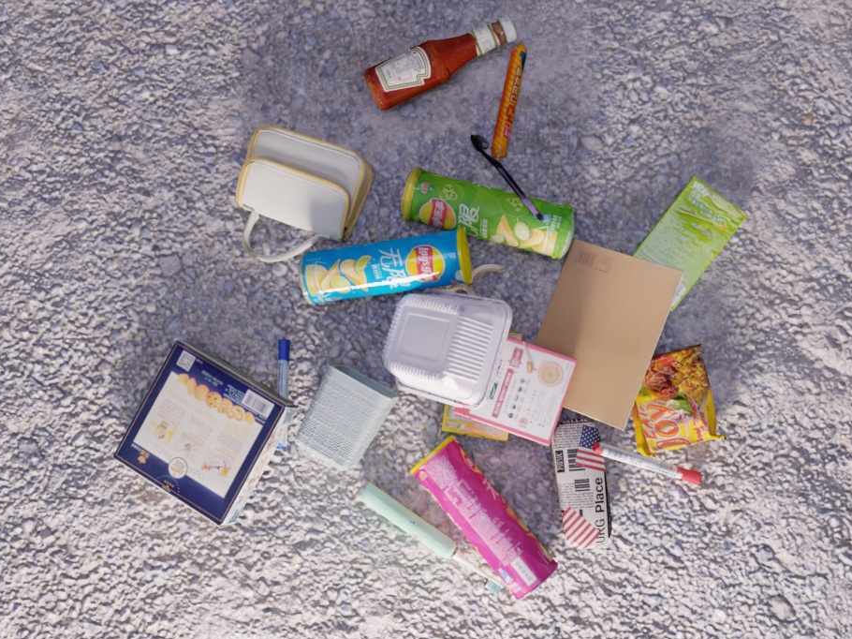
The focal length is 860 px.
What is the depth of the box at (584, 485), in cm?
109.1
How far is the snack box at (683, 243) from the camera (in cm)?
110.1
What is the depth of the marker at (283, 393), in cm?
114.4
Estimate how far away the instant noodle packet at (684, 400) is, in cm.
108.2
